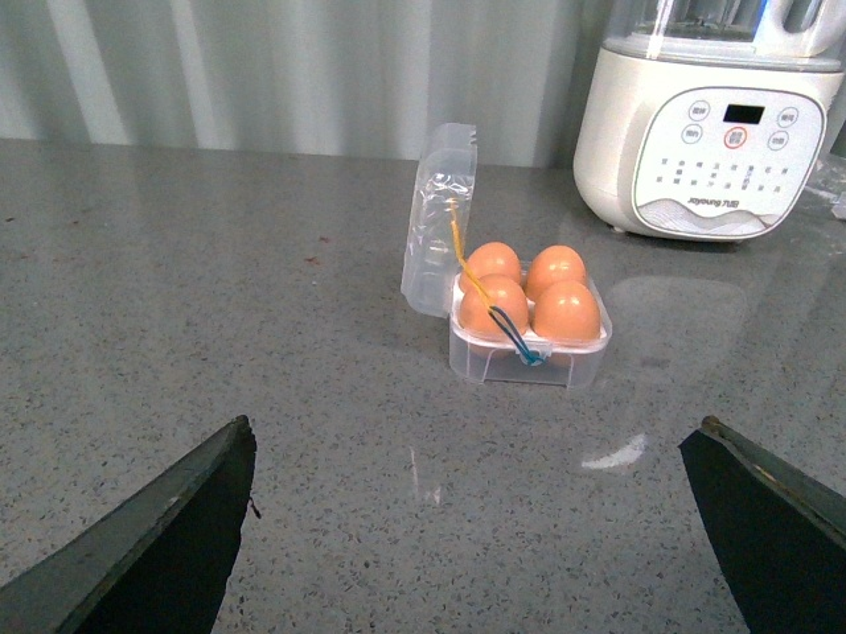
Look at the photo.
The egg at pixel [557, 263] is located 10.6 inches from the end effector's fingertips.
